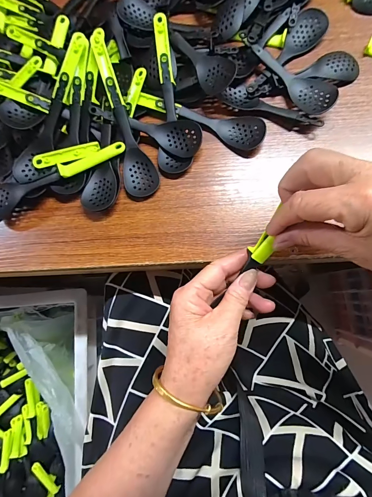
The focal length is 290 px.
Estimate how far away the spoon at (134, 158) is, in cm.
32.3
